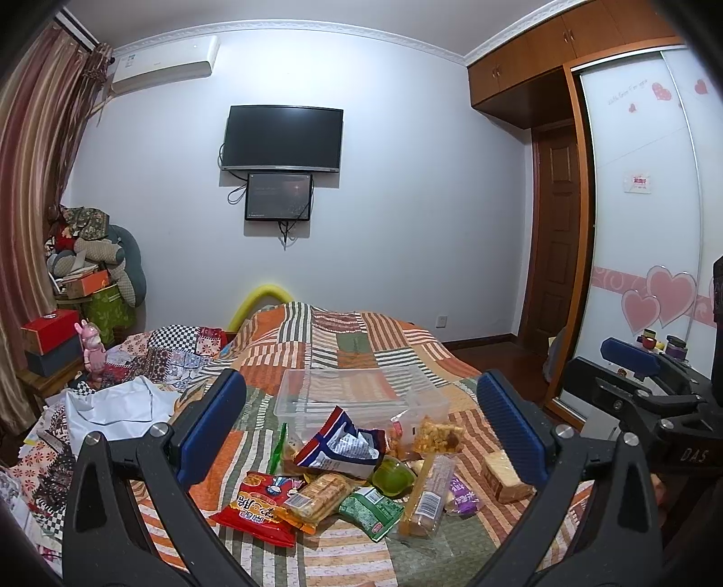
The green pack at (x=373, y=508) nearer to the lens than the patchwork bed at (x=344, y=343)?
yep

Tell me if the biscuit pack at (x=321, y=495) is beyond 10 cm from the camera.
yep

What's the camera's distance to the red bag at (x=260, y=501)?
22.5 cm

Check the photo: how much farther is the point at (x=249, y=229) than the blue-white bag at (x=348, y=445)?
130.4 cm

